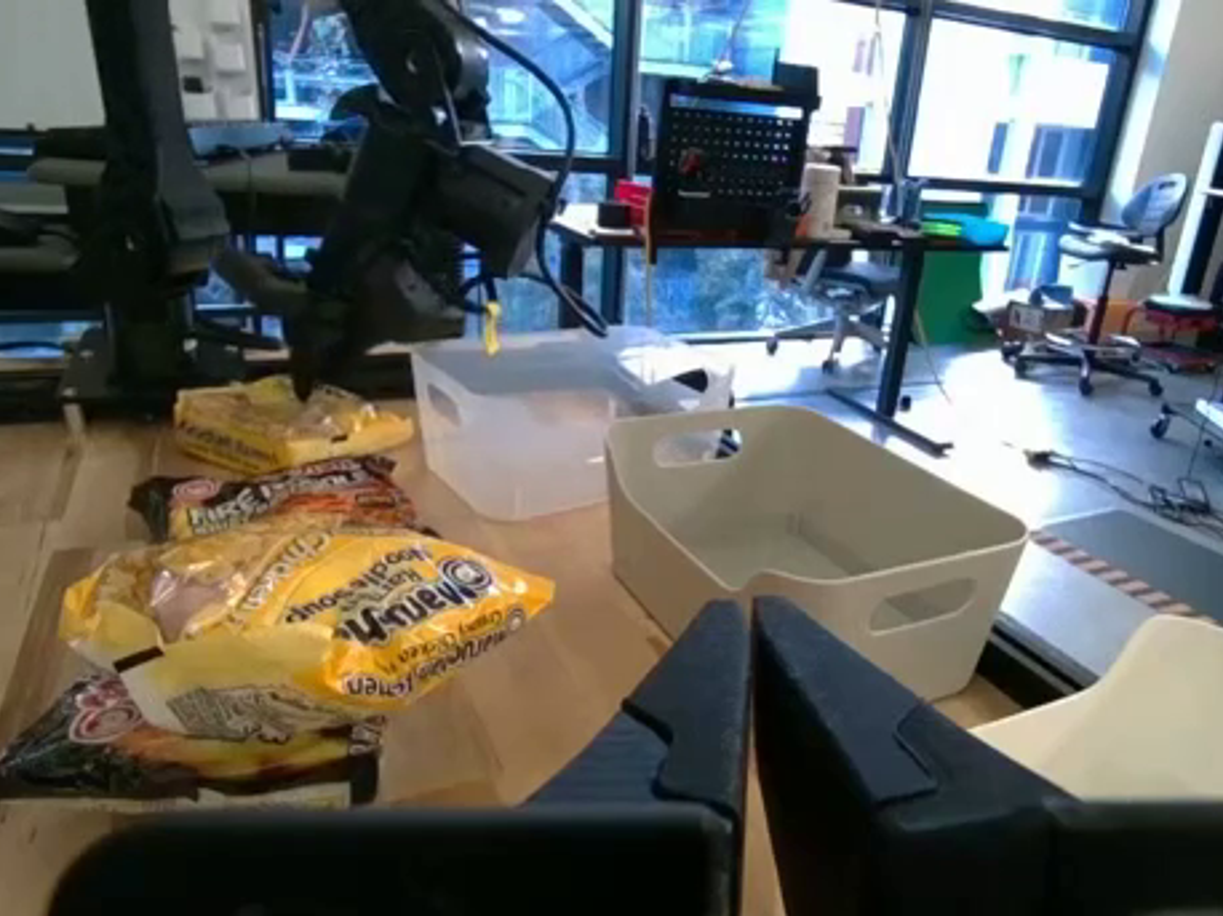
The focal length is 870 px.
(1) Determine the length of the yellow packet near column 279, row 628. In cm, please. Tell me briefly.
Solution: Roughly 15.0 cm at its longest.
